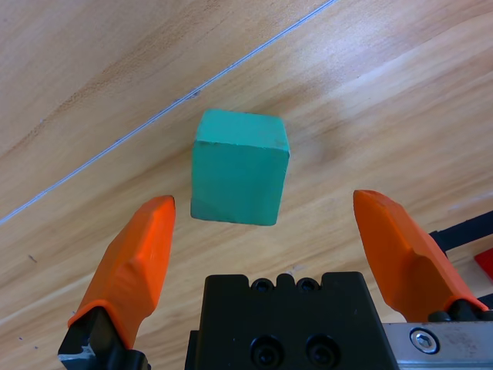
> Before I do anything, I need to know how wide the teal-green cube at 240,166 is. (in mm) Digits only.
40
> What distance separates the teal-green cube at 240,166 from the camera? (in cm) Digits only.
12.7
